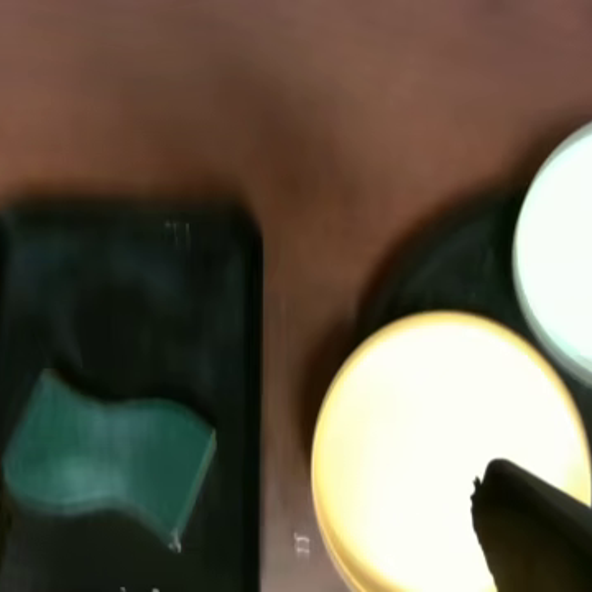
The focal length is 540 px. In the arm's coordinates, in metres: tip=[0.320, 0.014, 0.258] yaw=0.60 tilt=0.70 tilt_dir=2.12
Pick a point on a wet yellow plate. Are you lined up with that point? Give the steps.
Wet yellow plate: pixel (448, 400)
Spot straight below the gripper: (220, 443)
Offset right in the picture ≈ 0.150 m
Offset up in the picture ≈ 0.028 m
Picture right, in the arm's axes = (cos(yaw), sin(yaw)) = (cos(0.60), sin(0.60)) = (0.825, 0.565)
Picture up, in the arm's axes = (-sin(yaw), cos(yaw)) = (-0.565, 0.825)
Move = offset right × picture right + offset up × picture up = 0.150 × (0.825, 0.565) + 0.028 × (-0.565, 0.825) = (0.108, 0.108) m
New position = tip + move = (0.320, 0.014) + (0.108, 0.108) = (0.428, 0.122) m
Length of the move = √(0.108² + 0.108²) = 0.153 m
Lined up (within 0.02 m)? 0.153 ≥ 0.02, so no
